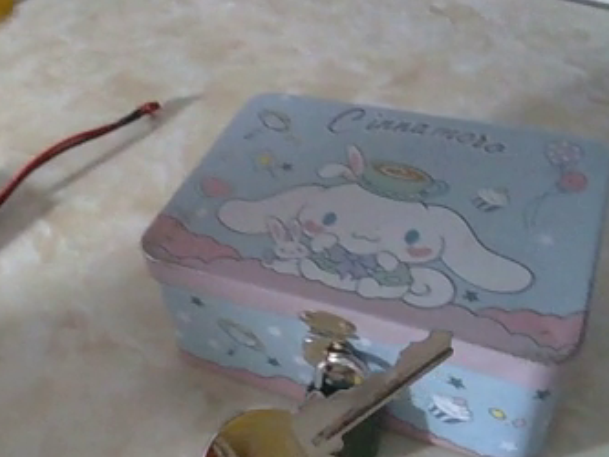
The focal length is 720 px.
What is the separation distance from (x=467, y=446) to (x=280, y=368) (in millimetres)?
83

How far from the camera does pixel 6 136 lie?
0.502 meters

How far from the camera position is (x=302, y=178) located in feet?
1.069

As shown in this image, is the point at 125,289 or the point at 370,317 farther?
the point at 125,289

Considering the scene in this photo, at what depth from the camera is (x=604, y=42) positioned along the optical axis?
20.84 inches

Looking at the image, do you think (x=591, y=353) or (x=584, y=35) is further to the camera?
(x=584, y=35)

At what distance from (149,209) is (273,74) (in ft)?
0.527

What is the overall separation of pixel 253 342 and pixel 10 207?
0.220 meters

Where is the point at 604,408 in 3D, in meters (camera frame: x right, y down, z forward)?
(0.126, 0.076, 0.320)

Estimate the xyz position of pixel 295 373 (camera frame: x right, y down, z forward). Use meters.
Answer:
(-0.005, 0.063, 0.314)

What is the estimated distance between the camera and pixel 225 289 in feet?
0.951

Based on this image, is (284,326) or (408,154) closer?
(284,326)

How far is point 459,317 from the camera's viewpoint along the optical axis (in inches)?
10.38

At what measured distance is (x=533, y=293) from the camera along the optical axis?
0.884ft

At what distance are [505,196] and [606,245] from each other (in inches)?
4.32

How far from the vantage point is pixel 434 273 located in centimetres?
28.0

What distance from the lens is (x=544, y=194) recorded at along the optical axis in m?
0.307

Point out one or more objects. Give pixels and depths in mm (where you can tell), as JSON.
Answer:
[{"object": "pastel-blue box", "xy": [401, 229], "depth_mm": 298}, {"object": "silvery key", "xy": [373, 393]}, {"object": "tiny dark padlock", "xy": [359, 432]}]
